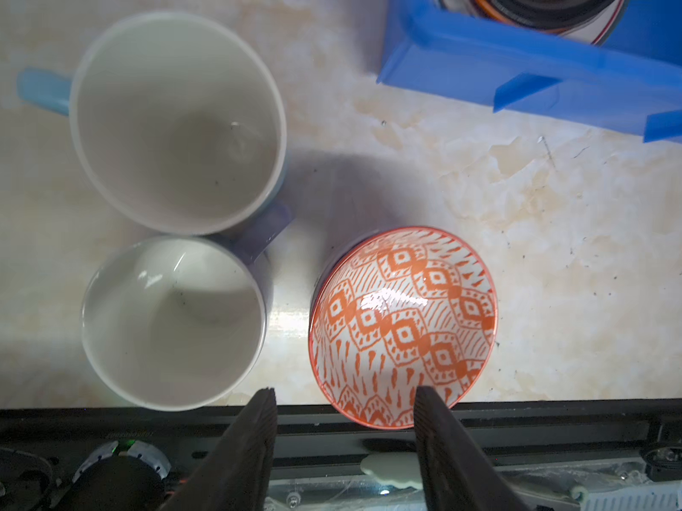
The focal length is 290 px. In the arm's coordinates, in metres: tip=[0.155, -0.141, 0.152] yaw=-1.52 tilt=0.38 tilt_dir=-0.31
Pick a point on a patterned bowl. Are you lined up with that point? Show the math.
Patterned bowl: pixel (404, 305)
Going straight down, the gripper lands at: (320, 327)
Gap right in the picture: about 0.067 m
Gap up in the picture: about -0.004 m
Picture right, in the arm's axes = (cos(yaw), sin(yaw)) = (cos(-1.52), sin(-1.52)) = (0.051, -0.999)
Picture up, in the arm's axes = (-sin(yaw), cos(yaw)) = (0.999, 0.051)
Move = gap right * picture right + gap up * picture up = 0.067 * (0.051, -0.999) + (-0.004) * (0.999, 0.051) = (-0.001, -0.067) m
Target = tip + move = (0.155, -0.141) + (-0.001, -0.067) = (0.154, -0.208) m
Distance to move = sqrt((-0.001)^2 + (-0.067)^2) = 0.067 m
Lined up (within 0.02 m)? 0.067 >= 0.02, so no
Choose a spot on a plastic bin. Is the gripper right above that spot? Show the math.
Plastic bin: pixel (660, 86)
Going straight down, the gripper lands at: (320, 327)
Gap right in the picture: about 0.187 m
Gap up in the picture: about 0.126 m
Picture right, in the arm's axes = (cos(yaw), sin(yaw)) = (cos(-1.52), sin(-1.52)) = (0.051, -0.999)
Picture up, in the arm's axes = (-sin(yaw), cos(yaw)) = (0.999, 0.051)
Move = gap right * picture right + gap up * picture up = 0.187 * (0.051, -0.999) + 0.126 * (0.999, 0.051) = (0.135, -0.180) m
Target = tip + move = (0.155, -0.141) + (0.135, -0.180) = (0.290, -0.321) m
Distance to move = sqrt(0.135^2 + (-0.180)^2) = 0.225 m
Lined up (within 0.02 m)? 0.225 >= 0.02, so no
